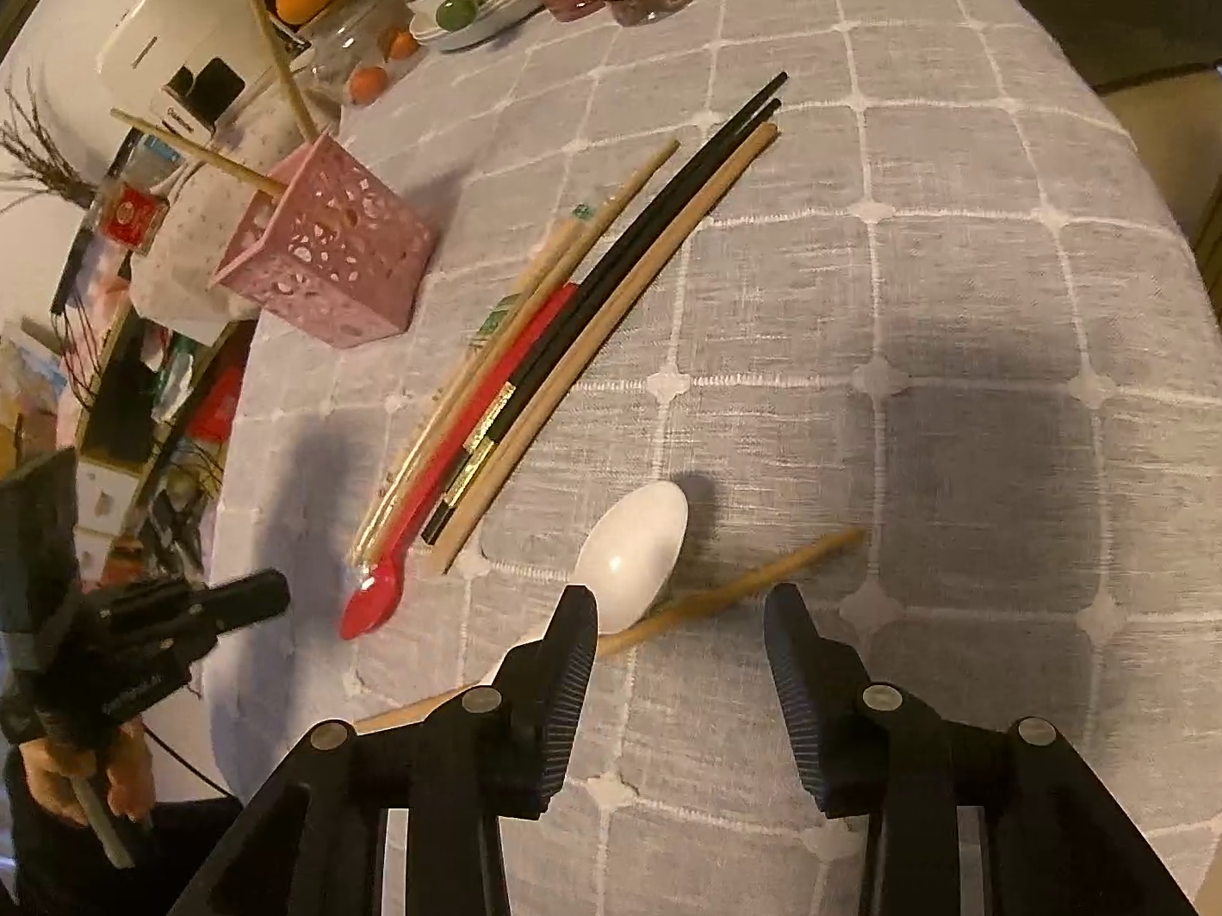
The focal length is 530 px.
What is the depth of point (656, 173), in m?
0.213
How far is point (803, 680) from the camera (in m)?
0.083
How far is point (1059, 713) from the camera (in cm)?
10.9
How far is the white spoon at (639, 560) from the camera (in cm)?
15.1
